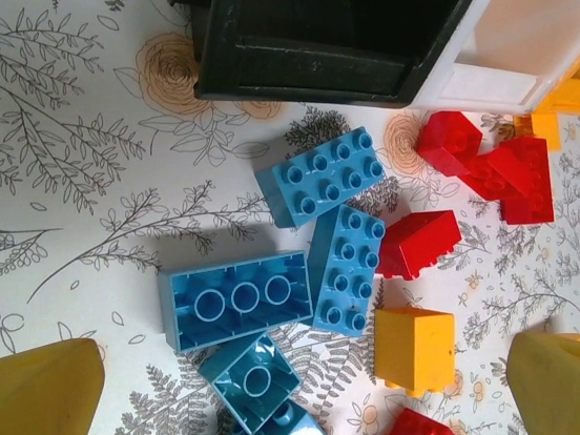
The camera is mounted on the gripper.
Prompt: Is the blue brick at column 234, row 298 less than 2cm wide? Write 1 for yes and 0 for no.
Response: 0

Prompt: From the camera's view, to reach the blue brick at column 234, row 298, which way must the yellow brick at column 415, row 349 travel horizontally?
Response: left

Prompt: Which horizontal direction does the blue brick at column 234, row 298 take toward the red brick at column 419, row 246 in this image, right or left?
Response: right

Prompt: Which direction in the image, down or up, should the yellow brick at column 415, row 349 be moved toward the red brick at column 419, row 246?
Response: up

